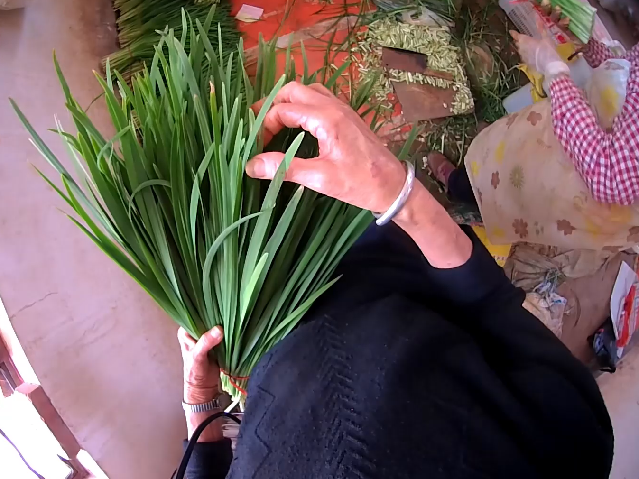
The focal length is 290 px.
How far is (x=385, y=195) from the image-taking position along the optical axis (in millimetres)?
206

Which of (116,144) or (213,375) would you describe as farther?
(213,375)

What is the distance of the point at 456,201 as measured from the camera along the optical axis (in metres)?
1.169

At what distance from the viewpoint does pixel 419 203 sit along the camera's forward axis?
0.702 feet

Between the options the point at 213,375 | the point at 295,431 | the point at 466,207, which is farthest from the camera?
the point at 466,207

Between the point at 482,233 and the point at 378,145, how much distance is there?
0.909m

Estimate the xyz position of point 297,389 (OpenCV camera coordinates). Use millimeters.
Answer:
(-15, 128, 226)

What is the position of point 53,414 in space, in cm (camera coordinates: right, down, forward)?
(-63.3, 44.2, 38.7)

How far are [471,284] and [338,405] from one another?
172mm

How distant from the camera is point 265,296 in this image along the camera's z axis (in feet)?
1.047

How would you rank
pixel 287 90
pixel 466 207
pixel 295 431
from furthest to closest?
pixel 466 207, pixel 287 90, pixel 295 431

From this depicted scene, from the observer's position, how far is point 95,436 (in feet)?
1.593

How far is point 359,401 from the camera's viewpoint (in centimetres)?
17.6

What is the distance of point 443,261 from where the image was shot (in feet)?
0.875

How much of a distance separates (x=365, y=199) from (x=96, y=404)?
90.5 centimetres

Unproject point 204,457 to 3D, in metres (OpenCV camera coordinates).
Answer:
(-0.151, 0.318, 0.310)

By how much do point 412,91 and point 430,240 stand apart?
1014 mm

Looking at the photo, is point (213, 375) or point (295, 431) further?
point (213, 375)

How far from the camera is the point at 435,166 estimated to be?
1157mm

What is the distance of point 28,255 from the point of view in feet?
1.611

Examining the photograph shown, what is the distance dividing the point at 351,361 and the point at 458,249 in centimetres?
13.8

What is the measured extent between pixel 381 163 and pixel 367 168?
0.012m
